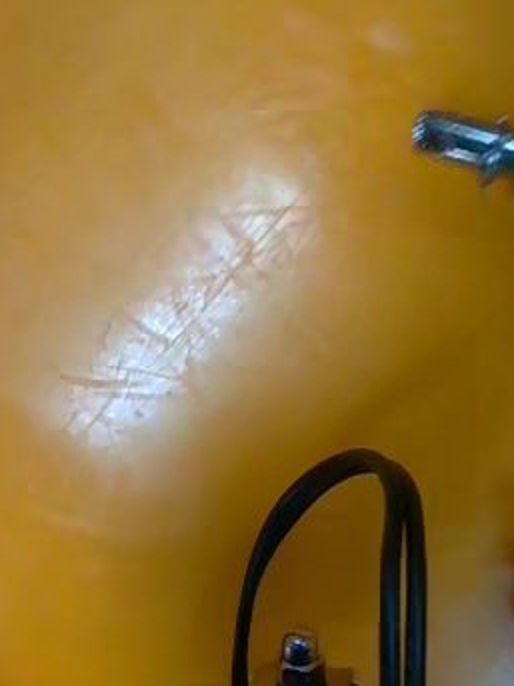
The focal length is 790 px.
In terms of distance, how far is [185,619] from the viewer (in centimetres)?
12.5

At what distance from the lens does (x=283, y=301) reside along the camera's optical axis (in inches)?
4.35

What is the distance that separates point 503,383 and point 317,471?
0.029 m

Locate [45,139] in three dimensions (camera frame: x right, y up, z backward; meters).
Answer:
(-0.029, 0.028, -0.111)

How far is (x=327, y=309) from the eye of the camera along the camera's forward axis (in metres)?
0.110

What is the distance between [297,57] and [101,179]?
0.104ft

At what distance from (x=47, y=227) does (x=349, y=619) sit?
7.4 centimetres

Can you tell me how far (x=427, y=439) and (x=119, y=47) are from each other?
0.069m

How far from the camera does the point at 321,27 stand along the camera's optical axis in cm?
10.1

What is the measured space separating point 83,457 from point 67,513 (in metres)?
0.010

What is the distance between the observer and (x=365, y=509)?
0.116 meters

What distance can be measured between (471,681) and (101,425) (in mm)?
69

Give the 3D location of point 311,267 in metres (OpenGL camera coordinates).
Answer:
(0.008, 0.010, -0.109)

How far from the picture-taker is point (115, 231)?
112 mm

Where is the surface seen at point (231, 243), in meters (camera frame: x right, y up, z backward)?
(-0.004, 0.014, -0.110)

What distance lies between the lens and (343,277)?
108mm

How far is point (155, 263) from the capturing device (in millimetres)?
112

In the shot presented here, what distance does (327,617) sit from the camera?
0.121 m
